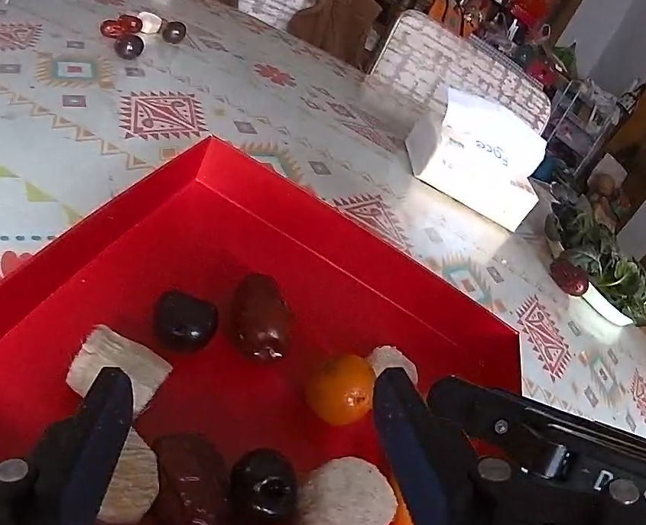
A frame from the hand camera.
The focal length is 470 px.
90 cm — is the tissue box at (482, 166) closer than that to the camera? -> Yes
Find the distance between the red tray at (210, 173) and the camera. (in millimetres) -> In this image, the depth of the red tray at (210, 173) is roughly 287 mm.
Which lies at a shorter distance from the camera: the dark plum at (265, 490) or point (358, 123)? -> The nearer to the camera, of the dark plum at (265, 490) and point (358, 123), is the dark plum at (265, 490).
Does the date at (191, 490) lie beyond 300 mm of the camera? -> No
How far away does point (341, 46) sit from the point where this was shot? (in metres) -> In this image, the depth of point (341, 46) is roughly 0.887 m.
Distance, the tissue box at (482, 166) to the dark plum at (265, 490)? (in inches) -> From the tissue box at (482, 166) to the dark plum at (265, 490) it is 15.8 in.
